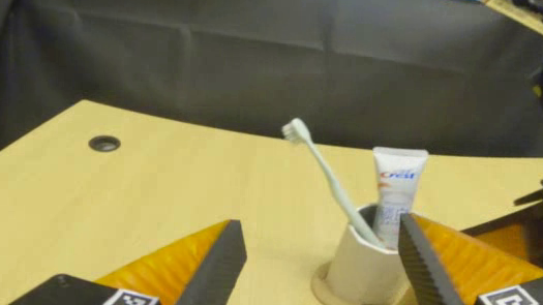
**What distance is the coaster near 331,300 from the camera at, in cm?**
33.6 cm

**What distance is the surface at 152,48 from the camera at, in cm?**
74.5 cm

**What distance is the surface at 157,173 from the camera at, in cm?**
51.0 cm

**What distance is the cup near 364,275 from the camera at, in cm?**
30.1 cm

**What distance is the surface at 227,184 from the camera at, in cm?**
52.2 cm

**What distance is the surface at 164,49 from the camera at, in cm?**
74.4 cm

